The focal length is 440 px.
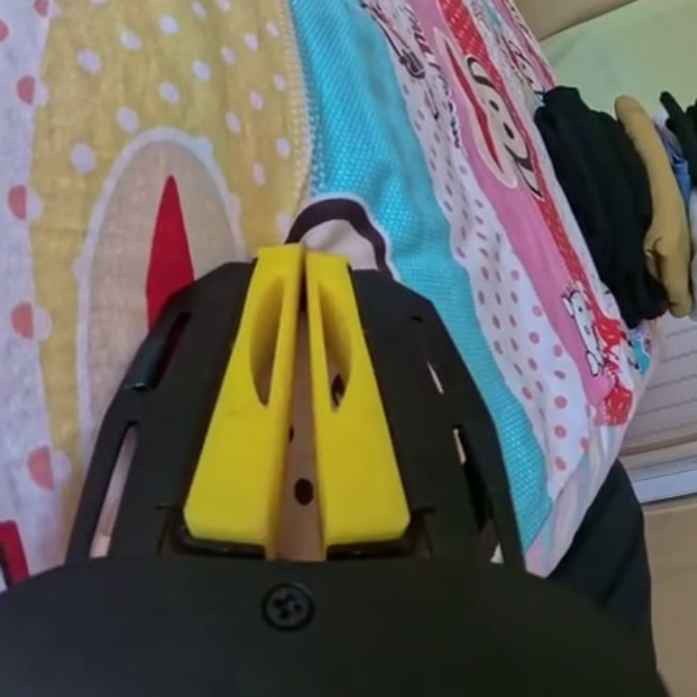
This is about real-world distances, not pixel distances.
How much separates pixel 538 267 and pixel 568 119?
47.8 cm

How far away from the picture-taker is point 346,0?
0.251 m

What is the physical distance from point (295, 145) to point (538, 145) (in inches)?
22.26

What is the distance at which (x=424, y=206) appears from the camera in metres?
0.251

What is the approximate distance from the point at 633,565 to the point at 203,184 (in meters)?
0.620

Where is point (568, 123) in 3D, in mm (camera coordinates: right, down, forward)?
(400, -376, 658)

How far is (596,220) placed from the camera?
1.976ft

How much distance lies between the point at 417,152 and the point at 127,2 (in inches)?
7.97

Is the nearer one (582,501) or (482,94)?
(582,501)

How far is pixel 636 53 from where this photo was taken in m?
1.726

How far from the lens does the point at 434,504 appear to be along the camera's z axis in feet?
0.231

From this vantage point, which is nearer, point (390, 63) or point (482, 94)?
point (390, 63)

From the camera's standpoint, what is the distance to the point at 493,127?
0.452m

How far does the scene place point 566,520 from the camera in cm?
28.8

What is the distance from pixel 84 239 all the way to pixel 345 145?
147 mm

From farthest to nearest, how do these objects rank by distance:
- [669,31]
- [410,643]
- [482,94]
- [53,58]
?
[669,31]
[482,94]
[53,58]
[410,643]

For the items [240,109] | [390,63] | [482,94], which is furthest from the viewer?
[482,94]

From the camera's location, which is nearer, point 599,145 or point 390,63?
point 390,63

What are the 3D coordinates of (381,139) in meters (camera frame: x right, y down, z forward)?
(0.020, -0.116, 0.228)

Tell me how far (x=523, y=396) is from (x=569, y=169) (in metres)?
0.553

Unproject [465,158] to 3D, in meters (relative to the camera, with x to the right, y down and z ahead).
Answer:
(0.109, -0.167, 0.364)

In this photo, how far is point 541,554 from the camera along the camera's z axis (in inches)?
9.92

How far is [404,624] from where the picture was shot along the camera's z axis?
52 mm
